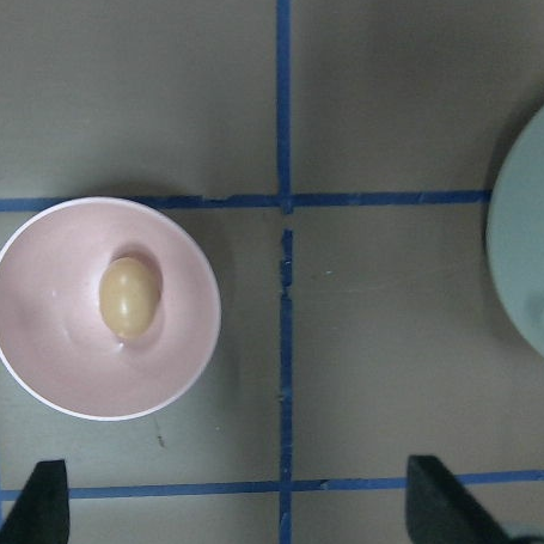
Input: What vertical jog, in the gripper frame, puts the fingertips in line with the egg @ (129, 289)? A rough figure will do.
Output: up by 2 centimeters
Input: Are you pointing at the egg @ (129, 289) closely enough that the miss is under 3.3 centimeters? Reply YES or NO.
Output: NO
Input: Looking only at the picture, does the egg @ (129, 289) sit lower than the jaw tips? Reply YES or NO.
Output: NO
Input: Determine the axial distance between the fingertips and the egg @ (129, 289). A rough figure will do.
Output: 23 centimeters
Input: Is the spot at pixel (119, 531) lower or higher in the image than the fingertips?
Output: lower
